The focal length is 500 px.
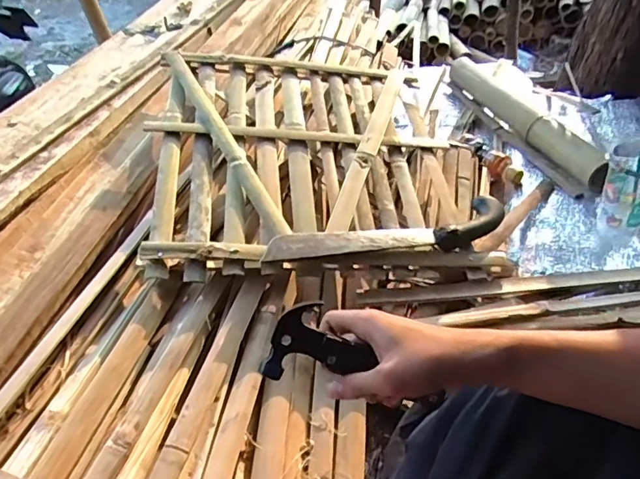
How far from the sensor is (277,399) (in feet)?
1.899

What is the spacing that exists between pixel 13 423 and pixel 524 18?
9.131ft

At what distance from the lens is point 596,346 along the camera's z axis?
37.5 centimetres

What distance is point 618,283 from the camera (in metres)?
0.707

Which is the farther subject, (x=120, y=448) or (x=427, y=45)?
(x=427, y=45)

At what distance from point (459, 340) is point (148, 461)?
0.340 metres

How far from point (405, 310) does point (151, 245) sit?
343 mm

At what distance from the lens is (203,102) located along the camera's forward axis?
2.650ft

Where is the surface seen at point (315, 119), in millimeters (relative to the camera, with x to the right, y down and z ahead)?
(-9, -211, 876)

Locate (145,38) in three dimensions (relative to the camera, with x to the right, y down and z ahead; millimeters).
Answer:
(-416, -480, 1190)

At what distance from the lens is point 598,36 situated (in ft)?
3.439

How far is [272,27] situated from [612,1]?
2.380 feet

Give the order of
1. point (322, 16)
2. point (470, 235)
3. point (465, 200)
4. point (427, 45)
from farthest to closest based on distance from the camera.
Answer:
point (427, 45) → point (322, 16) → point (465, 200) → point (470, 235)

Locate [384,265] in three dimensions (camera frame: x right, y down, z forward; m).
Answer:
(0.089, 0.035, 0.681)

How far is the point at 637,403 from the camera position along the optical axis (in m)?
0.366

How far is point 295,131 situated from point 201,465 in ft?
1.694

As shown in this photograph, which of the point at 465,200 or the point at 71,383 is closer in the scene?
the point at 71,383

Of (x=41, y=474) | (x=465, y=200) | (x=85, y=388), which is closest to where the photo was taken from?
(x=41, y=474)

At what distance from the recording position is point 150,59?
1.099 metres

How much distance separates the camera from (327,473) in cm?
54.4

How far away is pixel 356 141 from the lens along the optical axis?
82.3 cm

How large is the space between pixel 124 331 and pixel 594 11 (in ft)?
3.795

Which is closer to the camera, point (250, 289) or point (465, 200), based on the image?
point (250, 289)
